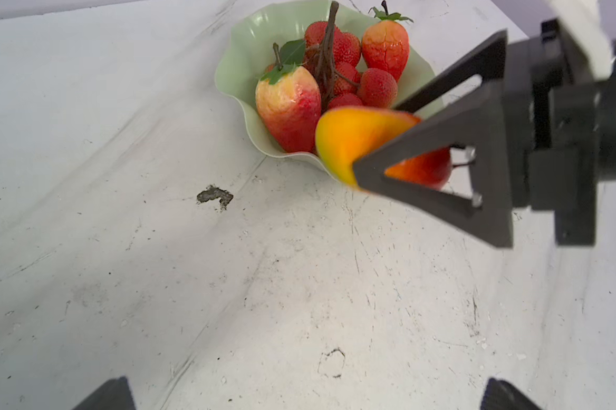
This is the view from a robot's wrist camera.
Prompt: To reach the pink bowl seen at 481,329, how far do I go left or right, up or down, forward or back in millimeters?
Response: I don't see the pink bowl anywhere in the frame.

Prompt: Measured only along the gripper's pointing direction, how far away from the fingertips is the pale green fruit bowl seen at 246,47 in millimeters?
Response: Around 324 mm.

